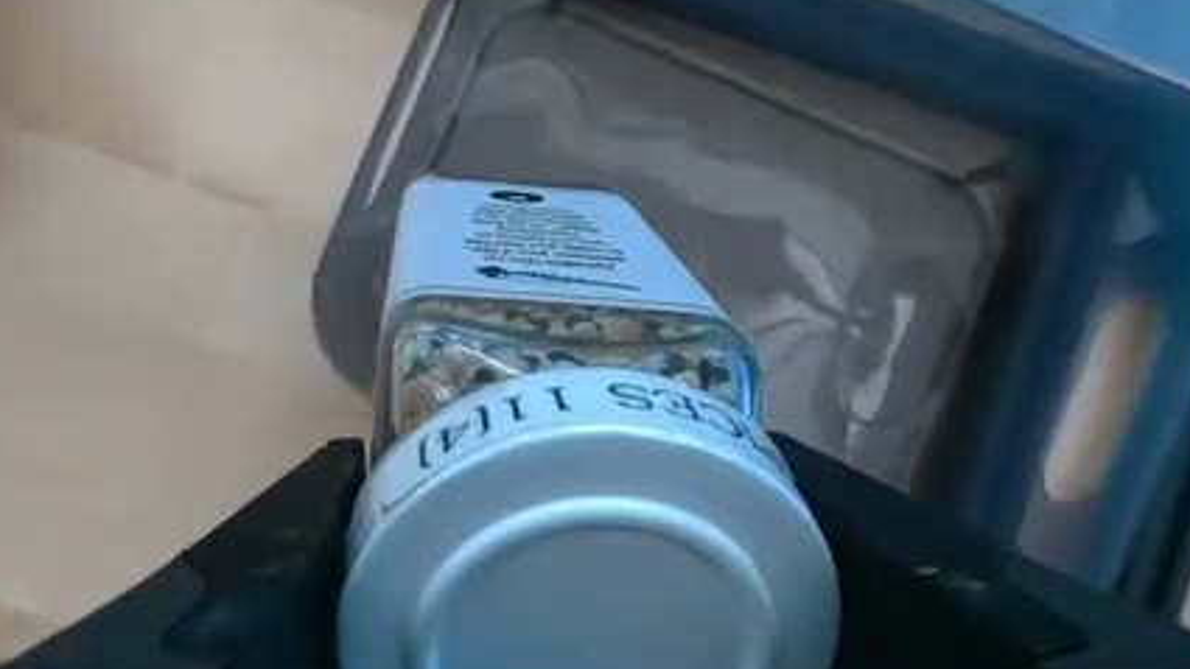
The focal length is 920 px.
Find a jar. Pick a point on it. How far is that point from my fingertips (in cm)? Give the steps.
Where the fingertips would meet: at (550, 488), depth ~ 10.9 cm
Jar: at (589, 611), depth ~ 7.8 cm
Forward = object depth - fingertip depth = 7.8 - 10.9 = -3.1 cm
Right of the fingertips ~ 0.0 cm
Down from the fingertips ~ 0.5 cm
Straight-line distance = sqrt(forward**2 + right**2 + down**2) = sqrt((-3.1)**2 + 0.0**2 + 0.5**2) = 3.1 cm
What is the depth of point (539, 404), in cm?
7.8
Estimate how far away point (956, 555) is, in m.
0.074
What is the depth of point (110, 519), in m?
0.282
